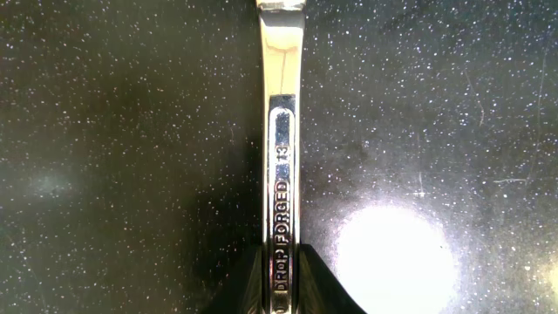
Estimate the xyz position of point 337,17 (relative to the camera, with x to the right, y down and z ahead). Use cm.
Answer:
(2.3, -4.9, 9.8)

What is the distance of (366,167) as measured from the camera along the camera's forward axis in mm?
97

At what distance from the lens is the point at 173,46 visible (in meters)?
0.10

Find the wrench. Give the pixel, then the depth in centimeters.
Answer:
(281, 131), 9.2 centimeters

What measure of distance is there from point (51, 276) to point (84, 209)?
25 mm

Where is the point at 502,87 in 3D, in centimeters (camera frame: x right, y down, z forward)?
(8.2, -2.5, 10.0)

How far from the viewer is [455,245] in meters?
0.10

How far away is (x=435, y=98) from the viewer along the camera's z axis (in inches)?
3.90

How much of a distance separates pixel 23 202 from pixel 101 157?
0.03 metres

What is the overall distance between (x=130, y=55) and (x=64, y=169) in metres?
0.04

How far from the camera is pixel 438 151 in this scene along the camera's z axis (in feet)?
0.32

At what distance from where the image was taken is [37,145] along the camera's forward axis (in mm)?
94

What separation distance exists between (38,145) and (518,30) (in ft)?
0.56

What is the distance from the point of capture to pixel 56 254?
0.309 feet

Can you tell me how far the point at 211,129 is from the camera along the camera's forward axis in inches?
3.77
